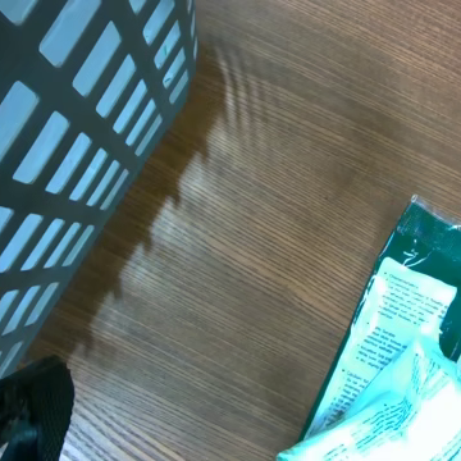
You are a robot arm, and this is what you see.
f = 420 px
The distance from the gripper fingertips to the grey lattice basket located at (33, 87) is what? 10.9 cm.
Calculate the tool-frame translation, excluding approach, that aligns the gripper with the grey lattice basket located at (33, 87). Left: 7.4 cm, up: 5.7 cm.
